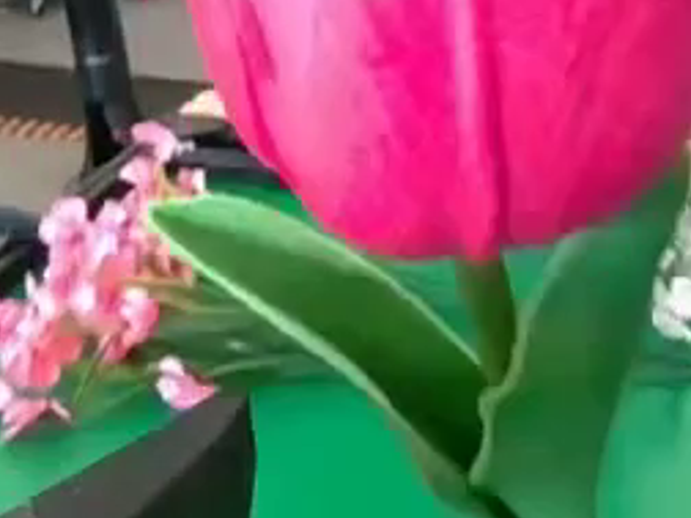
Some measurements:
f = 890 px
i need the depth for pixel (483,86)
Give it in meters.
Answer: approximately 0.070m
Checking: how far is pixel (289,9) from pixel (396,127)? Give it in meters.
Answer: approximately 0.013m
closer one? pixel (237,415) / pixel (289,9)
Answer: pixel (289,9)
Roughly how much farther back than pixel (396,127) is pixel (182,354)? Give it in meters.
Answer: approximately 0.403m
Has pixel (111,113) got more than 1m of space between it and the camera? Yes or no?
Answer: yes
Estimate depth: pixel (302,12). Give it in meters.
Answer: approximately 0.070m
